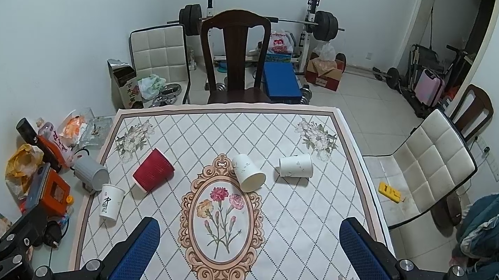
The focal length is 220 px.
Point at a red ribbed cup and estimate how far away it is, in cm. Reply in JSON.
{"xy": [153, 171], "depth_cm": 54.8}
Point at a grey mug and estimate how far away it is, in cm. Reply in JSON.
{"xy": [91, 172], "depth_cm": 51.2}
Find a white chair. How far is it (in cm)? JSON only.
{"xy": [422, 161], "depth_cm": 87.3}
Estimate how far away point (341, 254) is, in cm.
49.3
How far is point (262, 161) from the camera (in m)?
0.664
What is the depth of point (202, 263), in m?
0.469
